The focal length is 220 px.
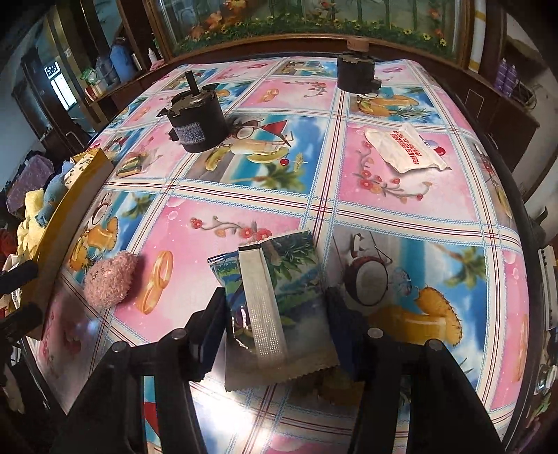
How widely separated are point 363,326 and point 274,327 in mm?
43

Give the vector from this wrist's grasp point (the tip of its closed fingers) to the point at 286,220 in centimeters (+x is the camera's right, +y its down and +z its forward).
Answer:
(0.6, -4.8, 2.9)

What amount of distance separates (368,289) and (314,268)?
39 millimetres

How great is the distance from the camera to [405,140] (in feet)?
0.563

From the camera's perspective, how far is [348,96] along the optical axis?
25.2 centimetres

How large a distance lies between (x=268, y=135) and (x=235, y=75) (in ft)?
0.930

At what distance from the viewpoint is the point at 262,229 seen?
157 mm

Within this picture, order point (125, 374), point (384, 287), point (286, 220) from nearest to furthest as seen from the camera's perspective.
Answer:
point (125, 374)
point (384, 287)
point (286, 220)

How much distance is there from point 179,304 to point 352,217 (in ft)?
0.460

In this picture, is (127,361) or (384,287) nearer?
(127,361)

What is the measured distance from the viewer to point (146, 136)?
0.277 meters

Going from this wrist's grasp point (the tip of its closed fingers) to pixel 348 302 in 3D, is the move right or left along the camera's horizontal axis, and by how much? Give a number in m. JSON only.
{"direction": "right", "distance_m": 0.043}

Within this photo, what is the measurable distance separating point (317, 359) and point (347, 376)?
0.027 metres

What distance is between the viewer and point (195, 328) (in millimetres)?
80

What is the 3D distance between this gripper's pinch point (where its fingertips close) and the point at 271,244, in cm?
3.2

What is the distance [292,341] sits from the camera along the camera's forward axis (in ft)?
0.328

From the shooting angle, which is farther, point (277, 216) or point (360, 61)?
point (360, 61)

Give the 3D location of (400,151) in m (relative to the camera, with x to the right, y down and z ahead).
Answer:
(0.115, -0.079, 0.164)

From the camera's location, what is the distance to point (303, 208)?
6.34 inches

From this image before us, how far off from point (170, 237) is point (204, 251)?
0.128 ft

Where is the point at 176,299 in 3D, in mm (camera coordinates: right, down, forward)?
(-71, 45, 138)

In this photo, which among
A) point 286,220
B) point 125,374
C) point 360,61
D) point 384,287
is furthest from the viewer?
point 360,61

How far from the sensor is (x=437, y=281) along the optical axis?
11.3cm

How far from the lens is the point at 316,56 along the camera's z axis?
386 mm

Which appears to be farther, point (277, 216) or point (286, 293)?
point (277, 216)

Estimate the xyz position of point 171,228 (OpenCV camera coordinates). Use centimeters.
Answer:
(-9.0, -0.7, 17.0)

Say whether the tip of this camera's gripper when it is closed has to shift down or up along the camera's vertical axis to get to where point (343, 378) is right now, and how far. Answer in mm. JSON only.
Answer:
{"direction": "down", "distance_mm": 44}
